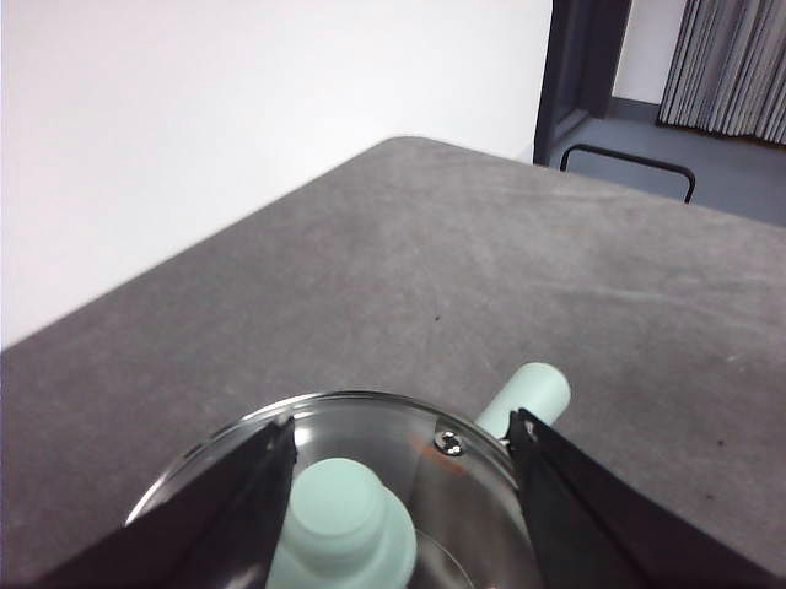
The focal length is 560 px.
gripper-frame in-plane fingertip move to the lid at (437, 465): 1 cm right, 8 cm down
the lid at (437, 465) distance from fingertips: 13 cm
